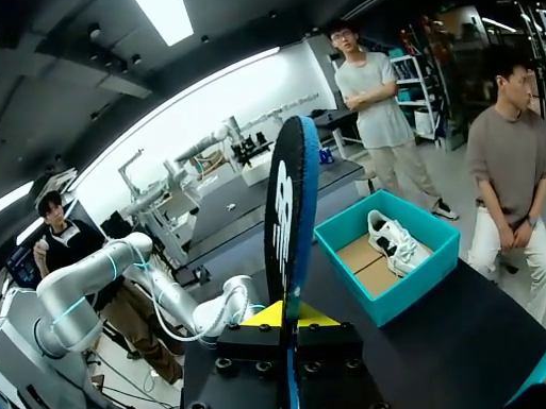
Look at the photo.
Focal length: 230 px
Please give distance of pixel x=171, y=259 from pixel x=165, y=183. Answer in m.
A straight line from pixel x=171, y=259 to pixel x=165, y=183 would be 0.86 metres long.

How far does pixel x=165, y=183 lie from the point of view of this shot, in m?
From the lens, pixel x=165, y=183 is about 1.69 metres away.

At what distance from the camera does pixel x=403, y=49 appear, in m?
Measured from the camera, pixel x=403, y=49 is 2.16 metres away.

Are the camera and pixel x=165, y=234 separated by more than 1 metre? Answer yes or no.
Yes.

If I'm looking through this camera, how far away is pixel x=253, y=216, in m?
The estimated depth of pixel x=253, y=216 from the camera is 1.44 metres.

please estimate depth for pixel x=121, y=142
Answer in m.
From where the picture was taken, pixel x=121, y=142 is about 3.98 metres away.

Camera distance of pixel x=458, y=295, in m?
The z-distance from the camera to pixel x=458, y=295 is 0.40 metres.

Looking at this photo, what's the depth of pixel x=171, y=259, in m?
The camera is separated from pixel x=171, y=259 by 2.11 metres.

